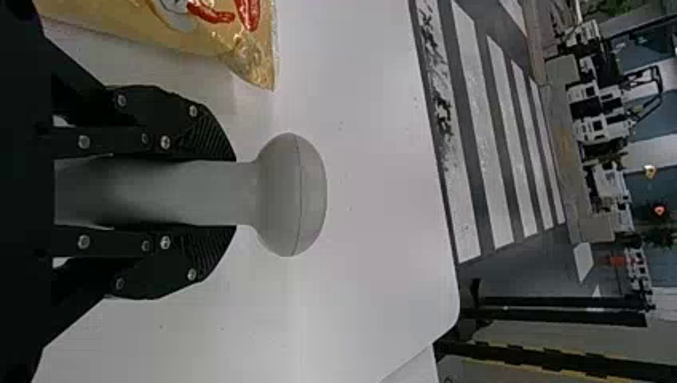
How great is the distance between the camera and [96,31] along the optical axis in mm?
210

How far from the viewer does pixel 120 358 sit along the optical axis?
0.193 metres

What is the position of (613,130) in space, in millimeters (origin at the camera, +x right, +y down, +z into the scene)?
(6132, -1365, 7806)

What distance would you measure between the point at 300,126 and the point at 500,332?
2.290 metres

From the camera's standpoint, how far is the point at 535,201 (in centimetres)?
415.2

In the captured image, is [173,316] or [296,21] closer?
[173,316]

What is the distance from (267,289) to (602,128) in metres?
9.228

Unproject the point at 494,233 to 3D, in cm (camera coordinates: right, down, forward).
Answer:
(125.0, 36.5, 287.8)

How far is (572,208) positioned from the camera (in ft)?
18.335

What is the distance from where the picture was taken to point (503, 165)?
3.396 meters

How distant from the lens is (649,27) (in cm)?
481.3

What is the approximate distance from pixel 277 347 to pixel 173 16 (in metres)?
0.238

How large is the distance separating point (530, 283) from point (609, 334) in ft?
4.279

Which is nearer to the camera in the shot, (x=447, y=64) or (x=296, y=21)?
(x=296, y=21)

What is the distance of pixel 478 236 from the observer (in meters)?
2.604

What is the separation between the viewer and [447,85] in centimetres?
266.6

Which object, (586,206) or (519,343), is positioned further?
(586,206)
